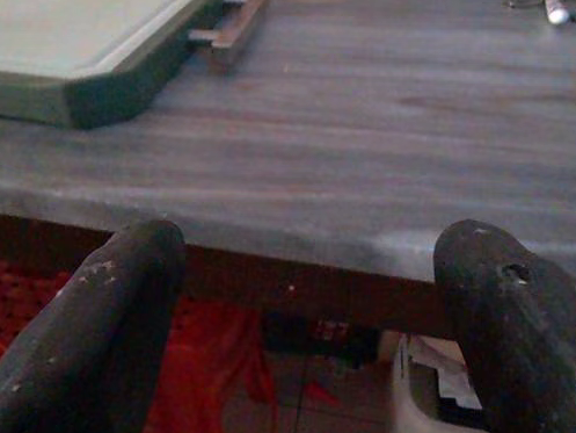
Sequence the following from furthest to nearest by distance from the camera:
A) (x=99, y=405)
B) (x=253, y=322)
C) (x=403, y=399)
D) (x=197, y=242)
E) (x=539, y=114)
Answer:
1. (x=403, y=399)
2. (x=253, y=322)
3. (x=539, y=114)
4. (x=197, y=242)
5. (x=99, y=405)

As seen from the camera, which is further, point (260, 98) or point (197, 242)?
point (260, 98)

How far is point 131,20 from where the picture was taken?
250 millimetres

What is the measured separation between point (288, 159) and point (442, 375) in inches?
21.78

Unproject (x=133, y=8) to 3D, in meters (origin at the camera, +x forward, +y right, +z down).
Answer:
(0.267, -0.088, -0.118)

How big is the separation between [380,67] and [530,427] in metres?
0.237

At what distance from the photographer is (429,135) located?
21.3 cm

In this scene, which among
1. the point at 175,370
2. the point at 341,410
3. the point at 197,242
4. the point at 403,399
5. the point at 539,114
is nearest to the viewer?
the point at 197,242

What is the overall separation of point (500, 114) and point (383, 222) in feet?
0.378

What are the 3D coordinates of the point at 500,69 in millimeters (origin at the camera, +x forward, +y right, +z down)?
(286, 129, -89)

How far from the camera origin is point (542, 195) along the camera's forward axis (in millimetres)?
183

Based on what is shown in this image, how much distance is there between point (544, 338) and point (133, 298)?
59 mm

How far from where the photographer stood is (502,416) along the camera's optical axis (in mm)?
72

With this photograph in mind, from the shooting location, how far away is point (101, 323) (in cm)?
6.4

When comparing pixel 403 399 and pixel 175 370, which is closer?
pixel 175 370

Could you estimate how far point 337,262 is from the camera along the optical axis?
0.536 feet

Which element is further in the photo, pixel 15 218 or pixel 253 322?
pixel 253 322

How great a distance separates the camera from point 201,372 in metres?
0.411

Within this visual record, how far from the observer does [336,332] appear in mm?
886

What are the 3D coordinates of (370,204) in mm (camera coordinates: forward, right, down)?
(171, 30, -4)

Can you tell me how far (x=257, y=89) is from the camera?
237 millimetres

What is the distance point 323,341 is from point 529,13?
658mm
